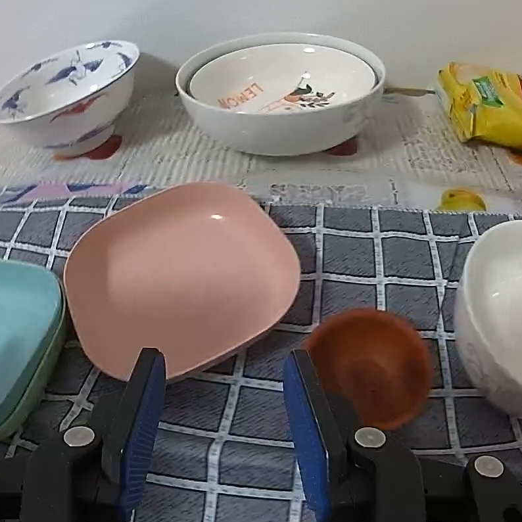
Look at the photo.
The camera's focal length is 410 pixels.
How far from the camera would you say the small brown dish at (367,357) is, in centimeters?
21.0
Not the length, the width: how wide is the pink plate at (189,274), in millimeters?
142
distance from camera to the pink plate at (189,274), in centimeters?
27.4
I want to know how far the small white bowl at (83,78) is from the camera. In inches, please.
17.8
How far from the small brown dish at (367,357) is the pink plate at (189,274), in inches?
5.1
